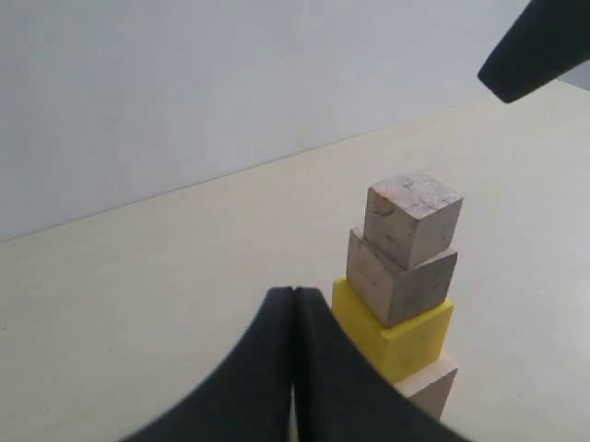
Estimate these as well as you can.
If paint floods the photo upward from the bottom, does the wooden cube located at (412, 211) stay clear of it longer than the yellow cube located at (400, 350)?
yes
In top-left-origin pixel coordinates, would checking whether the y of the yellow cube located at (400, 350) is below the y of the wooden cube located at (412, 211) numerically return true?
no
